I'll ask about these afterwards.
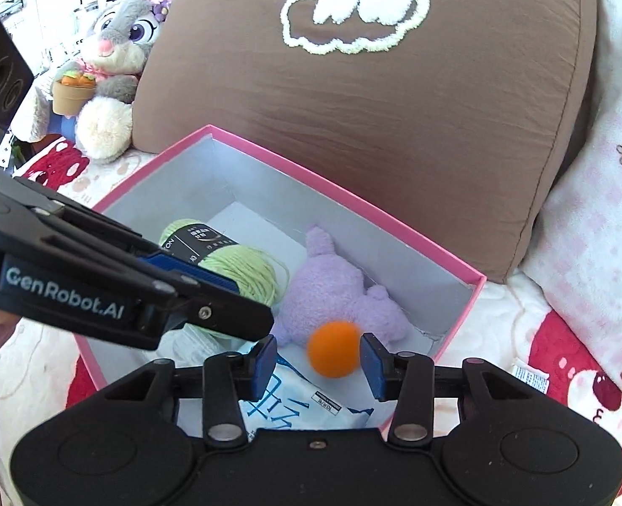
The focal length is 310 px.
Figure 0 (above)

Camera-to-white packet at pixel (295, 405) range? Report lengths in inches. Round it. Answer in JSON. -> {"value_in": 8}
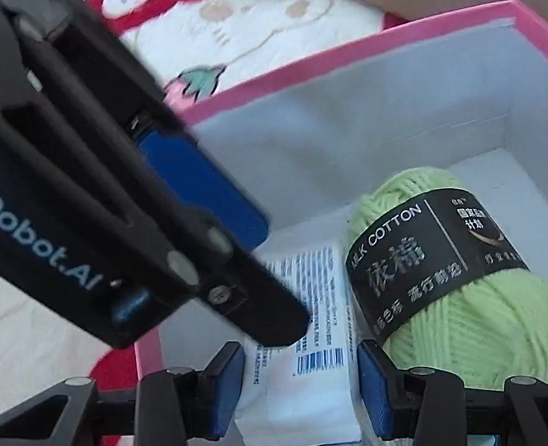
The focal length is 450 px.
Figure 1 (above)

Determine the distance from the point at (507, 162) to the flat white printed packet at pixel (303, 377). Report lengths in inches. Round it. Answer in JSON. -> {"value_in": 8}
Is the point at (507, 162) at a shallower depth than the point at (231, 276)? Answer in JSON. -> {"value": false}
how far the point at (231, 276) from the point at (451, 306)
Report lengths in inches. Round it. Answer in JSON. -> {"value_in": 3}
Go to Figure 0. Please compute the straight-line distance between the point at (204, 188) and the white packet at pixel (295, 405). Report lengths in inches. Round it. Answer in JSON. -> {"value_in": 10}
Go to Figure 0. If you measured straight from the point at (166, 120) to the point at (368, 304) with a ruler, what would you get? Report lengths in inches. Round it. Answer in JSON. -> {"value_in": 15}
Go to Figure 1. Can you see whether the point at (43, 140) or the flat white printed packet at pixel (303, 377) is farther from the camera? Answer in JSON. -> {"value": "flat white printed packet at pixel (303, 377)"}
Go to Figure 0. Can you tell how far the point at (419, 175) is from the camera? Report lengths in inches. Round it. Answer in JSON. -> {"value_in": 9}
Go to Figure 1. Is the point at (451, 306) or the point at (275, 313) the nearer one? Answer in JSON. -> {"value": "point at (275, 313)"}
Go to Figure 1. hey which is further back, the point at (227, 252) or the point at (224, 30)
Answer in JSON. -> {"value": "point at (224, 30)"}
